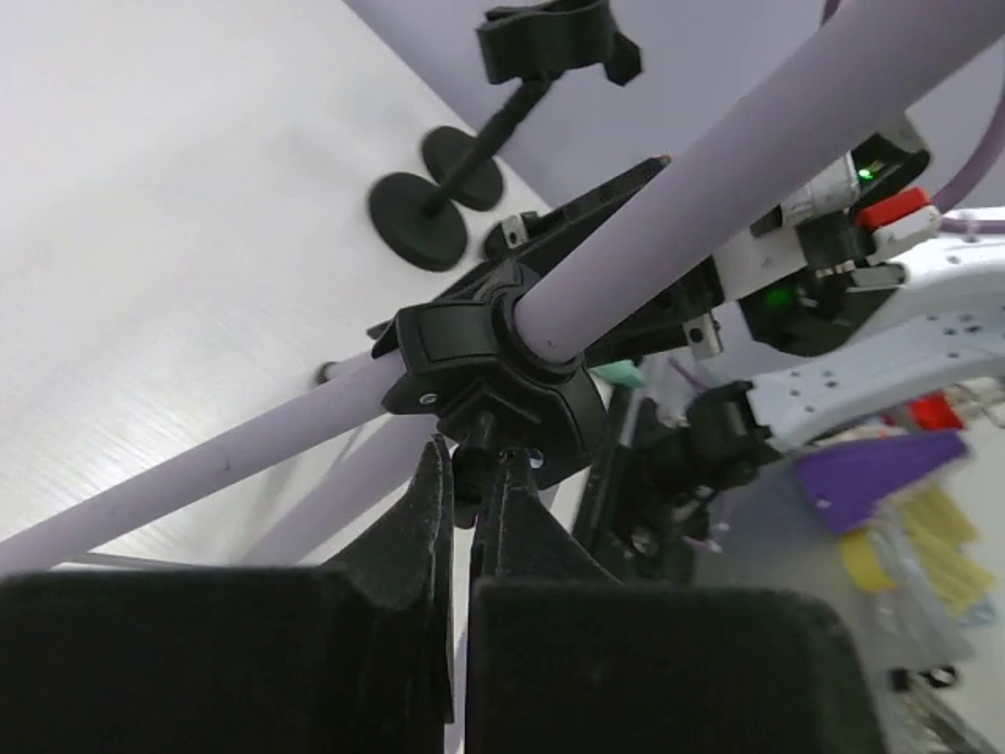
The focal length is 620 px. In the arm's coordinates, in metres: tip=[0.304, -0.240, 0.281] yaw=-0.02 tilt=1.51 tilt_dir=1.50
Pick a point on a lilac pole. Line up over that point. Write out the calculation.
Lilac pole: at (881, 54)
Where the gripper would land: (192, 656)
Offset right in the image ≈ 0.004 m
Offset up in the image ≈ 0.029 m
Image right, in the arm's axes = (cos(yaw), sin(yaw)) = (cos(-0.02), sin(-0.02)) = (1.000, -0.020)
Image up, in the arm's axes = (-sin(yaw), cos(yaw)) = (0.020, 1.000)
Move = offset right * image right + offset up * image up = 0.004 * (1.000, -0.020) + 0.029 * (0.020, 1.000) = (0.005, 0.029) m
New position = tip + move = (0.304, -0.240) + (0.005, 0.029) = (0.309, -0.211) m
Length of the move = sqrt(0.005^2 + 0.029^2) = 0.029 m
Already lined up (within 0.02 m)? 0.029 >= 0.02, so no
